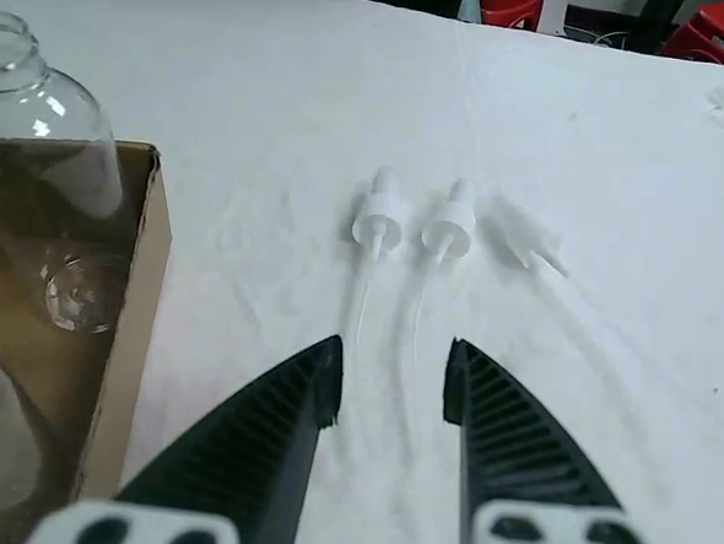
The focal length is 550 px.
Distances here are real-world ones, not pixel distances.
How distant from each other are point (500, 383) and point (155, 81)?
11.14 inches

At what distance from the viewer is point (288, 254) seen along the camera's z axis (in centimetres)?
26.0

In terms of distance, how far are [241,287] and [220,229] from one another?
3.6 cm

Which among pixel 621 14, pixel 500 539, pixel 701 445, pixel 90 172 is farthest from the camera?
pixel 621 14

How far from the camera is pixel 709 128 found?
388 mm

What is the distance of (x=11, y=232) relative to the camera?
17.7 cm

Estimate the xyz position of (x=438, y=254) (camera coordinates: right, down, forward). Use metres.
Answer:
(0.037, -0.008, 0.266)

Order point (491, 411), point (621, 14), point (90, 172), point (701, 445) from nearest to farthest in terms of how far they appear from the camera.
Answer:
1. point (491, 411)
2. point (90, 172)
3. point (701, 445)
4. point (621, 14)

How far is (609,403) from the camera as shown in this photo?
23.7cm

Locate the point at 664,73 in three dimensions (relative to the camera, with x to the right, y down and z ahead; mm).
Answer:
(236, -155, 428)

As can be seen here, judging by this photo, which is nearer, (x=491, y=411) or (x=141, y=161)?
(x=491, y=411)

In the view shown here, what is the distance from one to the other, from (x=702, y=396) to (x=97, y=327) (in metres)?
0.261

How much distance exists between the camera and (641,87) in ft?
1.338

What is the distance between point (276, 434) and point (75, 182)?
11.1 centimetres

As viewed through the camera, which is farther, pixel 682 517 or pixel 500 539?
pixel 682 517

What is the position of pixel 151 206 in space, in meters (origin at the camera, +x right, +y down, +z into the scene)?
(-0.078, -0.024, 0.209)

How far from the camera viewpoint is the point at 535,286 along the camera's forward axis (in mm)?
271

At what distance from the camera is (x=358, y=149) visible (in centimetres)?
31.3

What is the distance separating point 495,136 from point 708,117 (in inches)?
7.15

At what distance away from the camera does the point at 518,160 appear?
1.081ft

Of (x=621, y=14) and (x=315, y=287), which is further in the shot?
(x=621, y=14)

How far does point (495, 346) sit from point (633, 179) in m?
0.166

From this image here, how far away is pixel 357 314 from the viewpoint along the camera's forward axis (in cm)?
24.5
